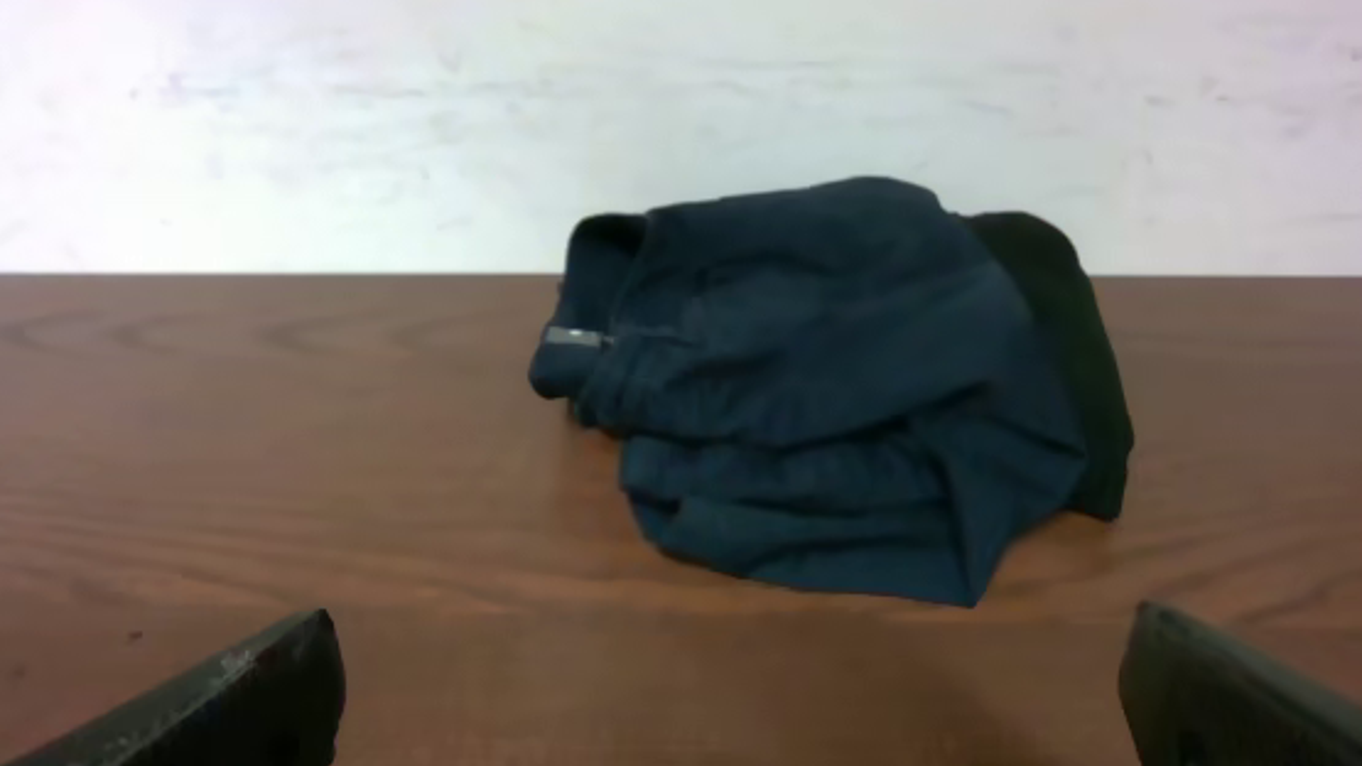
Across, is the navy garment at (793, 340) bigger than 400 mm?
No.
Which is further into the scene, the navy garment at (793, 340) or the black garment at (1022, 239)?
The black garment.
